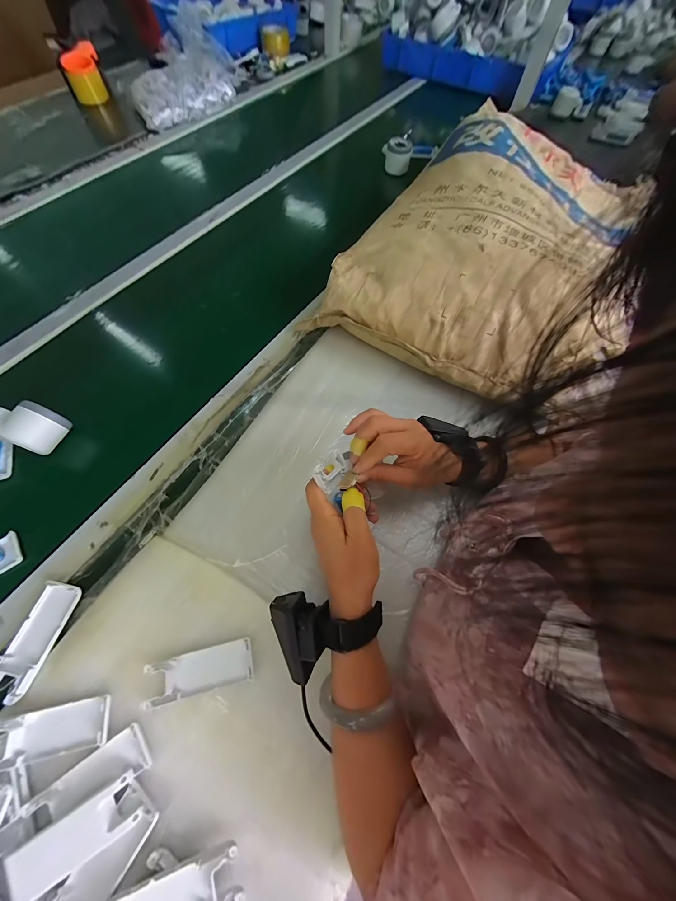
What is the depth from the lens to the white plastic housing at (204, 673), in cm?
29.9
